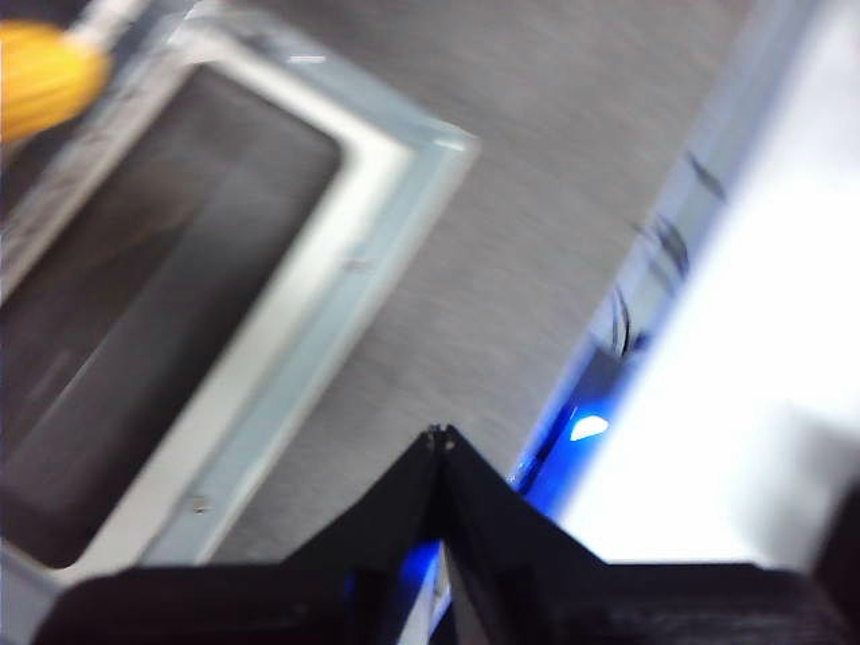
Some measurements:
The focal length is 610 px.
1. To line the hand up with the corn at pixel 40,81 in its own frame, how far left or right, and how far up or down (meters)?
Left 0.162 meters, then up 0.076 meters
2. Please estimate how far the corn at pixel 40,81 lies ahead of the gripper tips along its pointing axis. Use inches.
6.3 inches
